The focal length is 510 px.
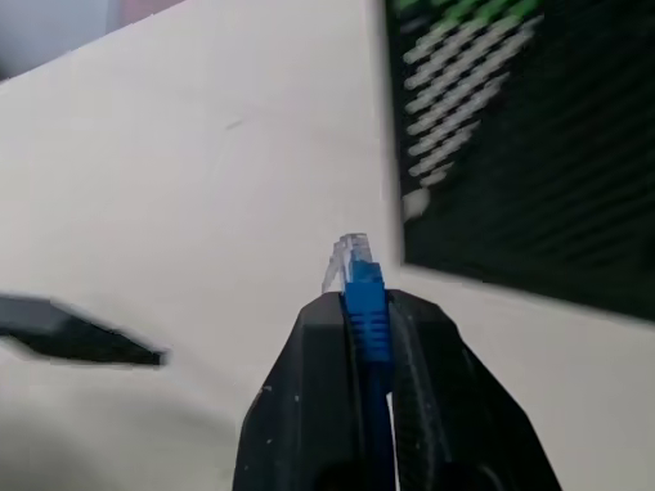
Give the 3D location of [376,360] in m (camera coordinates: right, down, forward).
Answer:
(0.008, 0.019, 0.082)

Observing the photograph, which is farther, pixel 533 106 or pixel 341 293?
pixel 533 106

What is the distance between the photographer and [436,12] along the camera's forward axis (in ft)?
0.619

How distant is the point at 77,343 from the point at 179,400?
6.2 cm

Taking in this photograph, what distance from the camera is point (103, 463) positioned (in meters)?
0.205

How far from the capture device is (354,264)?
9.6 cm

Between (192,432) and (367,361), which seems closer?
(367,361)

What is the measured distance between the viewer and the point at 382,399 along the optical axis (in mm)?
76

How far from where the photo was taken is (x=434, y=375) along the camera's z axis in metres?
0.069

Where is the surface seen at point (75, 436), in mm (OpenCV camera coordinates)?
(-109, 83, 213)

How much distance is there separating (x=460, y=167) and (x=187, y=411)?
0.527 ft

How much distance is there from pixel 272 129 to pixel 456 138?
0.232 m

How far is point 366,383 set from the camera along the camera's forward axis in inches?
3.09

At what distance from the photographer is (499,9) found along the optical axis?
7.06 inches

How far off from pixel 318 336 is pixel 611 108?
0.159 metres

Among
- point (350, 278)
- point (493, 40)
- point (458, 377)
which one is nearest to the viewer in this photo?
point (458, 377)

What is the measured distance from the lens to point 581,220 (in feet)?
0.707

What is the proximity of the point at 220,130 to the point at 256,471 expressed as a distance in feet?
1.327

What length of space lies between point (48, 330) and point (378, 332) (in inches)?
5.40

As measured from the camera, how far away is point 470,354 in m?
0.074

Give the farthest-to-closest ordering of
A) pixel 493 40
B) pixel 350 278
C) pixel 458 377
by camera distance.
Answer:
pixel 493 40 > pixel 350 278 > pixel 458 377

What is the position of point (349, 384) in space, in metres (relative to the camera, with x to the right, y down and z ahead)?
(0.003, 0.018, 0.066)

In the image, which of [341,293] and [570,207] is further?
[570,207]
